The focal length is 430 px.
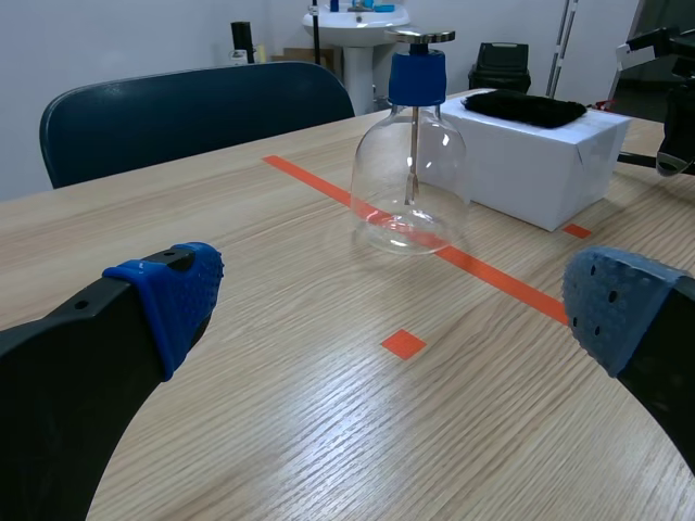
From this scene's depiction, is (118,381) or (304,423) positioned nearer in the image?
(118,381)

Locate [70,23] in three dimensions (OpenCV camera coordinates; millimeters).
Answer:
(-706, -616, 1062)

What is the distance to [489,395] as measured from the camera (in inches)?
8.83

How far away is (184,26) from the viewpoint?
146.6cm

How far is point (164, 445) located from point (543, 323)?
227mm

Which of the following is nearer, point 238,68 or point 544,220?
point 544,220

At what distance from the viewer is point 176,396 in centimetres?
22.2

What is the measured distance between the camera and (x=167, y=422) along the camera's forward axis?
0.687 ft

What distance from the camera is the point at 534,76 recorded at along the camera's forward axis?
2.347 meters

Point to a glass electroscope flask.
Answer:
(413,163)

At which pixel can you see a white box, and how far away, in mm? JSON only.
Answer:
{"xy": [543, 167], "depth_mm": 349}

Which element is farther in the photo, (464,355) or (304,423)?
(464,355)

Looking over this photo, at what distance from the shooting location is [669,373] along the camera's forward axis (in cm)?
8.0

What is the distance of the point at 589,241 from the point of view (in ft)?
1.170

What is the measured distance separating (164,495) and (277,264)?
0.585 ft

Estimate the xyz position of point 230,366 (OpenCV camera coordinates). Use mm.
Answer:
(-68, 55, 241)

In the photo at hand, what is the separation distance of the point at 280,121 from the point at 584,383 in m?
0.535

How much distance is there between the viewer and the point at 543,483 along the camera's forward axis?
0.607 feet

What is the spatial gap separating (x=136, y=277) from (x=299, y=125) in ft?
1.958
